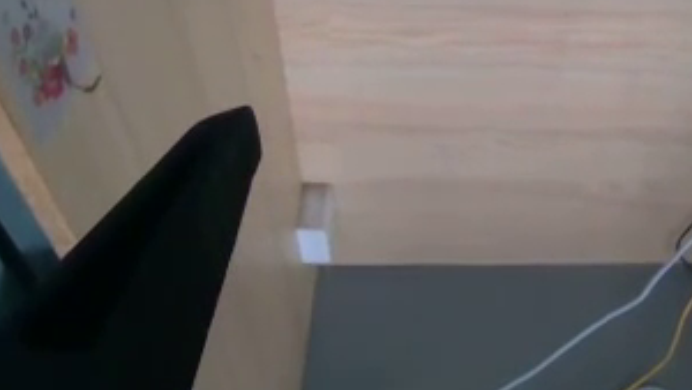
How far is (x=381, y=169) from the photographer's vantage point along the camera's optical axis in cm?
106.0

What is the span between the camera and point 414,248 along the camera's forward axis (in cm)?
119.7

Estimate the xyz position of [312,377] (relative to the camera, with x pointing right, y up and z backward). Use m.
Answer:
(-0.041, -0.261, -1.146)

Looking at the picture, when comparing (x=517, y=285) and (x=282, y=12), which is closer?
(x=282, y=12)

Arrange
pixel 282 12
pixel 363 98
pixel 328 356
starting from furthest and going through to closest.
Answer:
pixel 328 356 → pixel 363 98 → pixel 282 12

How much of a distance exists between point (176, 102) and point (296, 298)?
1.882 feet

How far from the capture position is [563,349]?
1.132 metres

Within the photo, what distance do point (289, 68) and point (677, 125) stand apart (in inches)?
19.82

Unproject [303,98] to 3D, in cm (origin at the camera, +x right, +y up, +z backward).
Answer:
(-4.7, 11.8, -96.7)

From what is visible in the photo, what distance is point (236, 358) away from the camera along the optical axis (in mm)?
754

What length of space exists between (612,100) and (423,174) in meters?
0.278

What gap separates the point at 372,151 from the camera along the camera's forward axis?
3.399 ft

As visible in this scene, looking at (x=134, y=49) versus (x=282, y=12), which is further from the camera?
(x=282, y=12)

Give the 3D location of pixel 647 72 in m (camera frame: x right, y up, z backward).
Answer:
(0.370, 0.150, -0.896)

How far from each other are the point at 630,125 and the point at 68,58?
75.8 centimetres

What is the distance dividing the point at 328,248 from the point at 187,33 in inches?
21.00

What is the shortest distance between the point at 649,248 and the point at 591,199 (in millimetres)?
169

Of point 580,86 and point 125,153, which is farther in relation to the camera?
point 580,86

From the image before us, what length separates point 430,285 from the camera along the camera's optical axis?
3.978ft

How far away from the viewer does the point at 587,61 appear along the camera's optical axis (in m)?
0.890

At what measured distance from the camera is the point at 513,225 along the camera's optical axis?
1.143 metres

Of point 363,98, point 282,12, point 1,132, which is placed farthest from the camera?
point 363,98

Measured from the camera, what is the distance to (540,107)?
95.4cm
